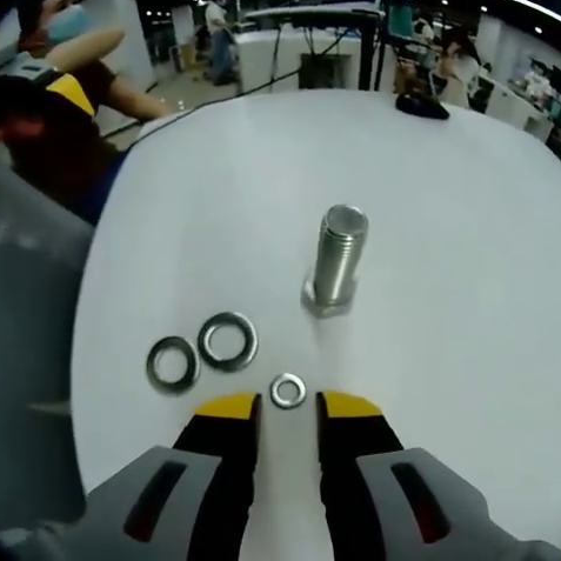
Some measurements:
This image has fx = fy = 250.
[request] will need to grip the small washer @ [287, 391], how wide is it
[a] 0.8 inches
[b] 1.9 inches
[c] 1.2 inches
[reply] [a] 0.8 inches
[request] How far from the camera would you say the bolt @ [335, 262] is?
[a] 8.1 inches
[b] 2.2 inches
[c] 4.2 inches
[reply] [c] 4.2 inches
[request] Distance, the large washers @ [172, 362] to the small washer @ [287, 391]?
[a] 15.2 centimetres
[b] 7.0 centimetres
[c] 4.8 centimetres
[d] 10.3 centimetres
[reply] [b] 7.0 centimetres
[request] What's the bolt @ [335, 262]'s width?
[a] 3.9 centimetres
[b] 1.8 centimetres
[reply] [b] 1.8 centimetres
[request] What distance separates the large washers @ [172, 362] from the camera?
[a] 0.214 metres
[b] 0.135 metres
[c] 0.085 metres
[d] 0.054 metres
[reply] [b] 0.135 metres
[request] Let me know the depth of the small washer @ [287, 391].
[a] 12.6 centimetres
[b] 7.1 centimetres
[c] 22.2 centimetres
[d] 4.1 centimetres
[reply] [a] 12.6 centimetres
